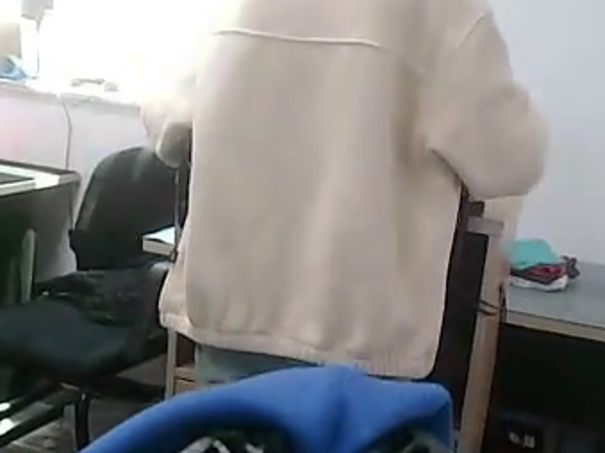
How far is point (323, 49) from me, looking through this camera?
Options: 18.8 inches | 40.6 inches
40.6 inches

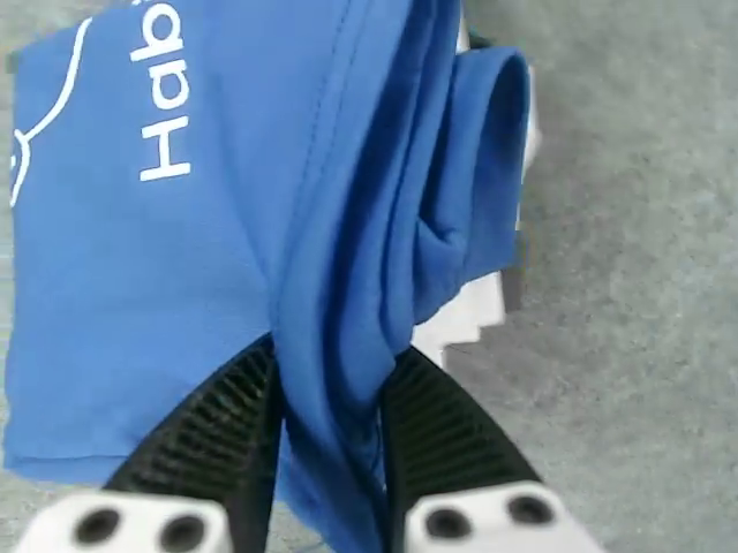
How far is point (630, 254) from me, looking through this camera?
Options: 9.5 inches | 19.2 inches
9.5 inches

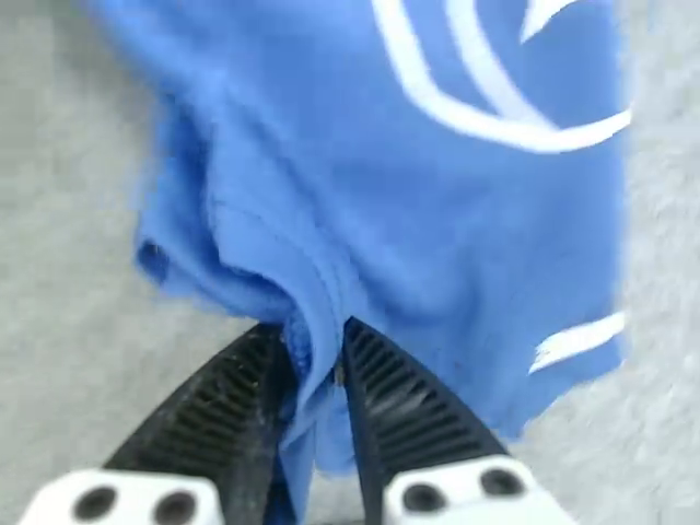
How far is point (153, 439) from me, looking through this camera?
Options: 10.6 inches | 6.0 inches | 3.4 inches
3.4 inches

